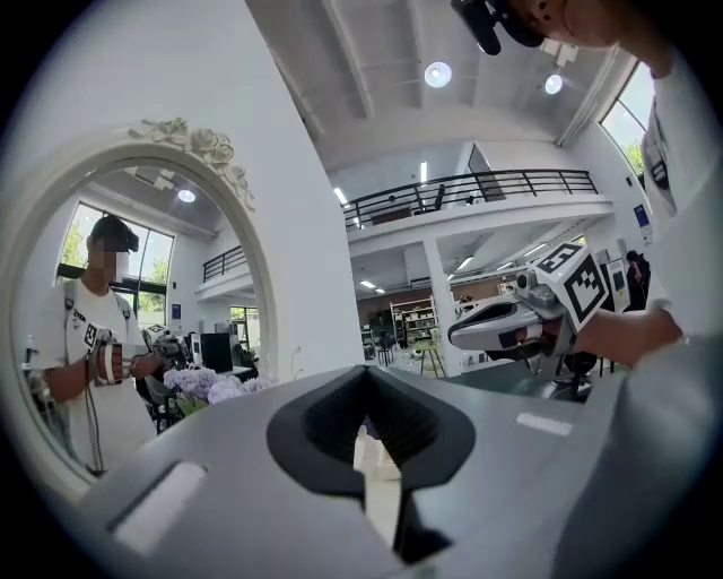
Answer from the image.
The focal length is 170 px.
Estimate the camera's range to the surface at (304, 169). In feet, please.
The camera sees the surface at (304, 169) at a depth of 2.2 ft.
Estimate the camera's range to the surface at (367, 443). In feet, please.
The camera sees the surface at (367, 443) at a depth of 1.4 ft.
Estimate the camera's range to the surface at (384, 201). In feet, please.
The camera sees the surface at (384, 201) at a depth of 10.4 ft.
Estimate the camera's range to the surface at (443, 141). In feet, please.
The camera sees the surface at (443, 141) at a depth of 9.7 ft.
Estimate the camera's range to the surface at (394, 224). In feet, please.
The camera sees the surface at (394, 224) at a depth of 9.4 ft.
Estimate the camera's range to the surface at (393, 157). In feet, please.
The camera sees the surface at (393, 157) at a depth of 11.2 ft.
